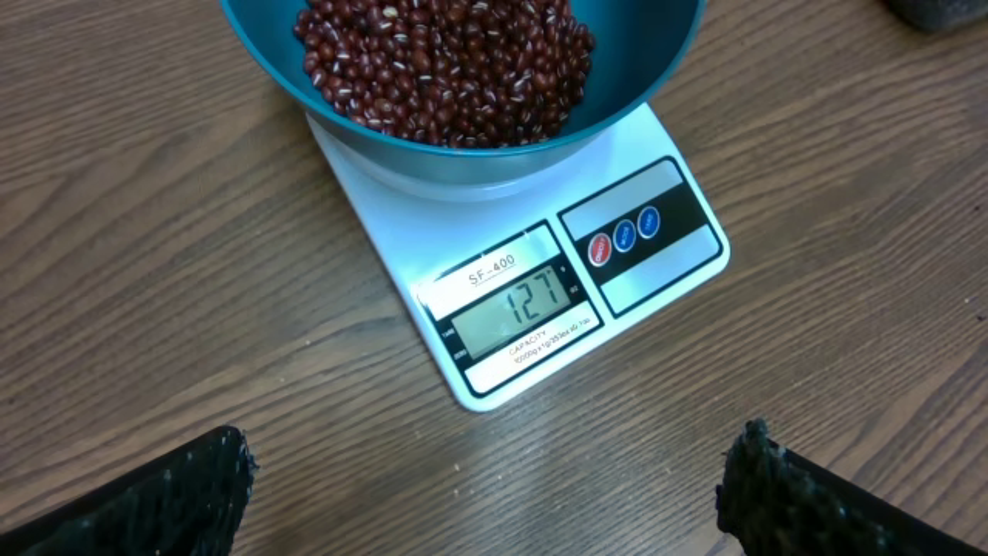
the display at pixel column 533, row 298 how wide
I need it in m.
0.020 m

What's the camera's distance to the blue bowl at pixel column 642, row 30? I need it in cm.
20.4 cm

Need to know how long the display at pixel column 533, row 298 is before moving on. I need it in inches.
2.0 in

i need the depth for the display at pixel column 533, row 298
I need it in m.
0.225 m

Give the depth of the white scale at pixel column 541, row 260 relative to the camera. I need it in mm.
228 mm

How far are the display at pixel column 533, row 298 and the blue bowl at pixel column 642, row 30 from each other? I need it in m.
0.121 m

